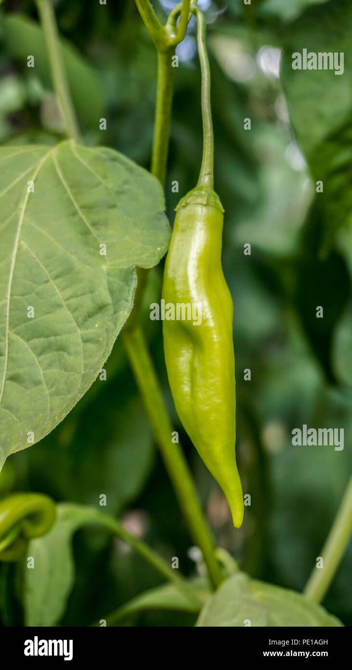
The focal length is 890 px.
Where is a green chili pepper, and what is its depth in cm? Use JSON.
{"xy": [215, 329], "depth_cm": 23.6}
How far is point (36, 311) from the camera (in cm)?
22.9
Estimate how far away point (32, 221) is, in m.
0.244
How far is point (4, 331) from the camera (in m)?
0.224
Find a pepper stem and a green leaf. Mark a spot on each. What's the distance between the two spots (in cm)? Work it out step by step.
Pepper stem: at (205, 107), depth ≈ 24.5 cm
Green leaf: at (260, 606), depth ≈ 28.9 cm
Difference across the image ≈ 15.2 cm
Depth difference = 28.9 - 24.5 = 4.4 cm
Total distance = √(difference across the image² + depth difference²) = √(15.2² + 4.4²) = 15.8 cm
